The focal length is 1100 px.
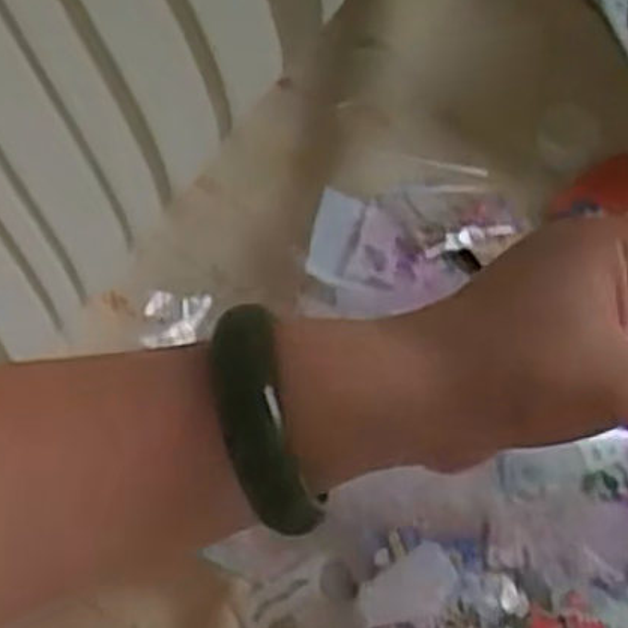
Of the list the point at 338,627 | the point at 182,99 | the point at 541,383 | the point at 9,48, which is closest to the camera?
the point at 541,383

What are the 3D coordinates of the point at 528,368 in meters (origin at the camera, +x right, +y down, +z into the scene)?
(0.060, 0.016, 0.314)

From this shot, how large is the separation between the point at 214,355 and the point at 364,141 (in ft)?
0.71

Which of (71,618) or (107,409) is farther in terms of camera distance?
(71,618)

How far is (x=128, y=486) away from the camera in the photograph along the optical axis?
0.33m

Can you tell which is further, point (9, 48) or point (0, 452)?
point (9, 48)

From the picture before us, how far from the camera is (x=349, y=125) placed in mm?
521

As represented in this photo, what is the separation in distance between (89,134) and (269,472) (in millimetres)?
172

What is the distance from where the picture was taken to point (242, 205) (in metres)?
0.52

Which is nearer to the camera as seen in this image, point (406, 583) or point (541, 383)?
point (541, 383)

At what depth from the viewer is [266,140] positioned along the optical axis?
1.739 feet

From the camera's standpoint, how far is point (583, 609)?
427 millimetres

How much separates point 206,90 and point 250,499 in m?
0.21

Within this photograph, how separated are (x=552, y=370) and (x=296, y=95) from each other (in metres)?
0.30

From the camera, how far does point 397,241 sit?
20.28 inches

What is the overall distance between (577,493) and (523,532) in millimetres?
30

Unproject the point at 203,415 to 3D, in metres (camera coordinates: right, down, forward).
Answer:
(-0.033, 0.031, 0.330)

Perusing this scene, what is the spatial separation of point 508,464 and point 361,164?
0.517ft

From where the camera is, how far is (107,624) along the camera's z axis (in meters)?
0.43

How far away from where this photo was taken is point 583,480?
17.97 inches

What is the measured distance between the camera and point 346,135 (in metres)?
0.52

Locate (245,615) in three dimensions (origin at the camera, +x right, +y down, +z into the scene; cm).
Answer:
(-2.7, 11.9, 42.8)

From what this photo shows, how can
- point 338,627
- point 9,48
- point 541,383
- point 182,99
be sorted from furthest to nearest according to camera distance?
point 182,99
point 338,627
point 9,48
point 541,383
